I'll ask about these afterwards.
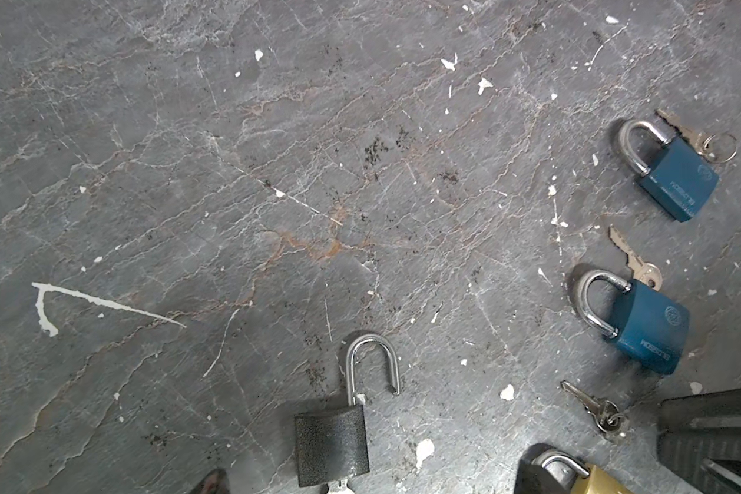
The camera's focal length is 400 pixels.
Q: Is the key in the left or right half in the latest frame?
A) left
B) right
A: B)
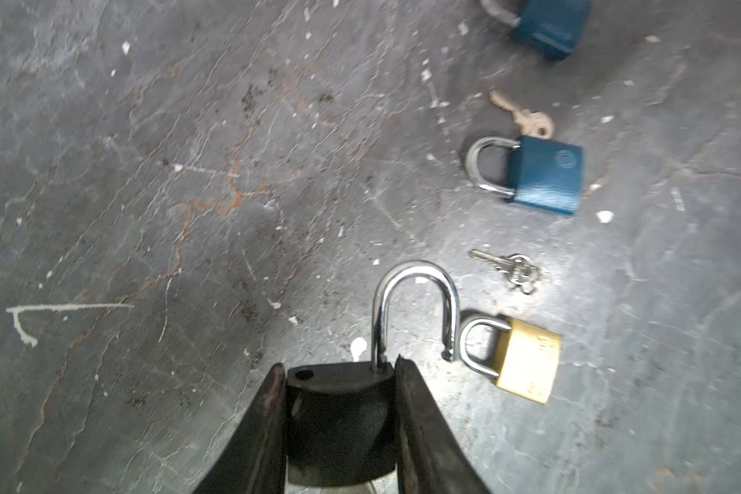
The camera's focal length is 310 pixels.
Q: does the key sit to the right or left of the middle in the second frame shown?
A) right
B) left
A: A)
